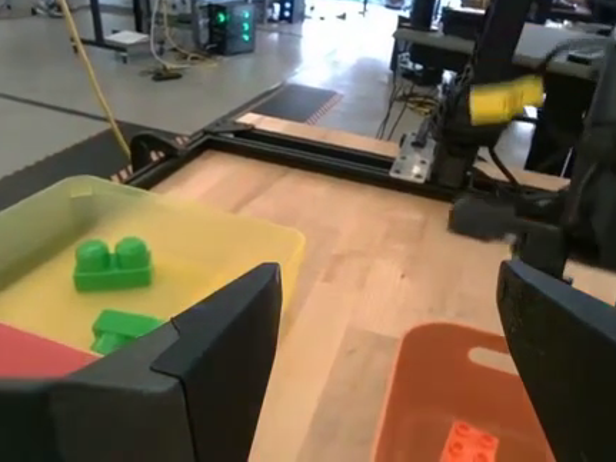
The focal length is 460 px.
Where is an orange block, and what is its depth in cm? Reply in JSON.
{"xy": [469, 435], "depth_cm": 29.9}
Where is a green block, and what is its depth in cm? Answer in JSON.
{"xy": [106, 271], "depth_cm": 41.0}
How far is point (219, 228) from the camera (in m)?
0.438
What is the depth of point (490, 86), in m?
0.562
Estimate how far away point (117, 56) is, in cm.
418.0
